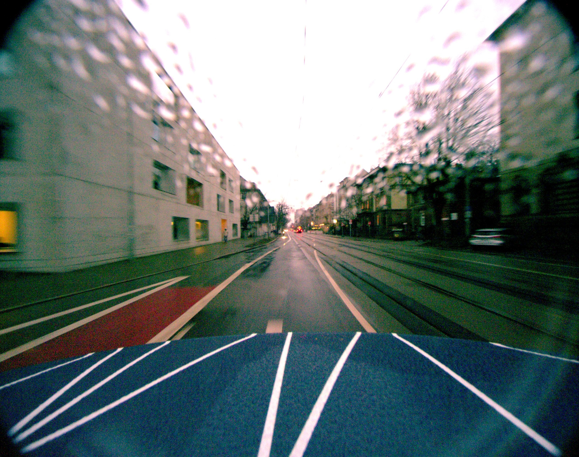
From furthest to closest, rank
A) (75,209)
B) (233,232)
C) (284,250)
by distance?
1. (233,232)
2. (284,250)
3. (75,209)

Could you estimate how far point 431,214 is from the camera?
28.1 meters

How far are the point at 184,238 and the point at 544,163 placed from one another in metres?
29.5

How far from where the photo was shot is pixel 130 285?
713cm

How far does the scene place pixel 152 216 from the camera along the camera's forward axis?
13142 millimetres

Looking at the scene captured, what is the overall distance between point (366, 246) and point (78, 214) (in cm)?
1899

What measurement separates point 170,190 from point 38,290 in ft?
34.9

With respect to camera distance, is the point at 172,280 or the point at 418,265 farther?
the point at 418,265

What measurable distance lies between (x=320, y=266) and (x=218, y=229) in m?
19.4

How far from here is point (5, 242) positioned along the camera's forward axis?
10.1m

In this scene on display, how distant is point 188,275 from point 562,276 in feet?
43.2

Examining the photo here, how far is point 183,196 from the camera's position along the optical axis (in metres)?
17.2

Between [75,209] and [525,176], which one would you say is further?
[525,176]

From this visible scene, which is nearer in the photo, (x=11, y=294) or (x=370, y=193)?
(x=11, y=294)

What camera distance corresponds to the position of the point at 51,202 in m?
7.82

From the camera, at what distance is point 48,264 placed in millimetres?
7832

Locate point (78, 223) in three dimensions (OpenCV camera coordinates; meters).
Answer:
(-8.91, -0.33, 8.55)

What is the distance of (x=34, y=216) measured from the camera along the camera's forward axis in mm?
7828

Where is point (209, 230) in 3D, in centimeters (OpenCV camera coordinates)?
(-902, 0, 2265)

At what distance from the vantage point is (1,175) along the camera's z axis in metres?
7.77

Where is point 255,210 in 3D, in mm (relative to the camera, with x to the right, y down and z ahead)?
(-7664, -4502, 44490)

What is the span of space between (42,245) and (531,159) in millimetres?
30966

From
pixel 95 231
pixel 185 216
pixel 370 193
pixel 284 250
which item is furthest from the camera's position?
pixel 370 193
